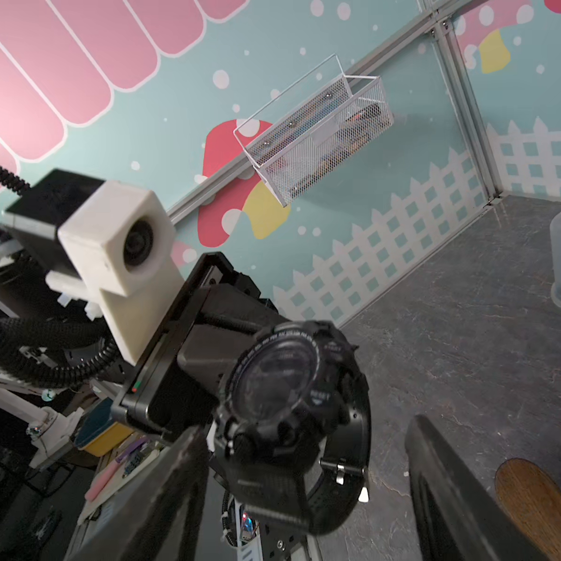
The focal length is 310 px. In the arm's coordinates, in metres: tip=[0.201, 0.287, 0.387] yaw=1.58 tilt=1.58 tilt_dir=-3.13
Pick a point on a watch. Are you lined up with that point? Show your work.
Watch: pixel (286, 384)
Going straight down, the gripper lands at: (303, 451)
Offset right in the picture ≈ -0.002 m
Offset up in the picture ≈ 0.021 m
Picture right, in the arm's axes = (cos(yaw), sin(yaw)) = (cos(1.58), sin(1.58)) = (-0.009, 1.000)
Picture up, in the arm's axes = (-sin(yaw), cos(yaw)) = (-1.000, -0.009)
Move = offset right * picture right + offset up * picture up = -0.002 * (-0.009, 1.000) + 0.021 * (-1.000, -0.009) = (-0.021, -0.002) m
Goal = tip + move = (0.201, 0.287) + (-0.021, -0.002) = (0.180, 0.285) m
Distance to move = sqrt((-0.021)^2 + (-0.002)^2) = 0.021 m
Lined up (within 0.02 m)? 0.021 >= 0.02, so no
